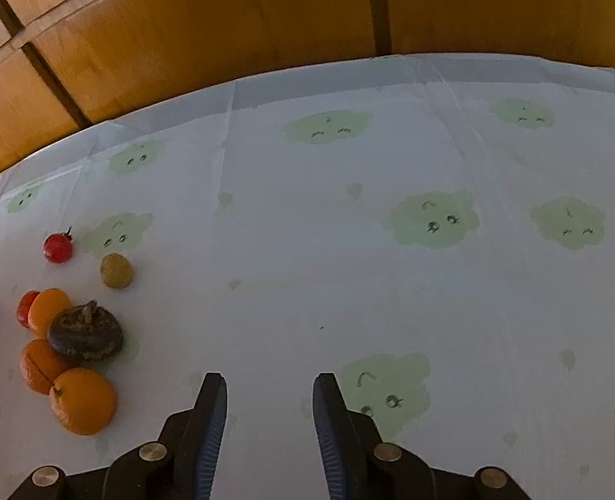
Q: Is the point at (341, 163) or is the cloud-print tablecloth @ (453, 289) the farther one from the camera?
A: the point at (341, 163)
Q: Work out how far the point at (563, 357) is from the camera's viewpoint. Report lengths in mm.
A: 158 mm
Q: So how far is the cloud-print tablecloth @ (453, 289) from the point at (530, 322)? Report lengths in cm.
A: 5.1 cm
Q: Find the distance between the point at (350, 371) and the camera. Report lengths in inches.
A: 7.0 in
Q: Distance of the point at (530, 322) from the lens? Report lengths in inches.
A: 6.8 in
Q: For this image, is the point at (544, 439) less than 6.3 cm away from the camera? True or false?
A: false
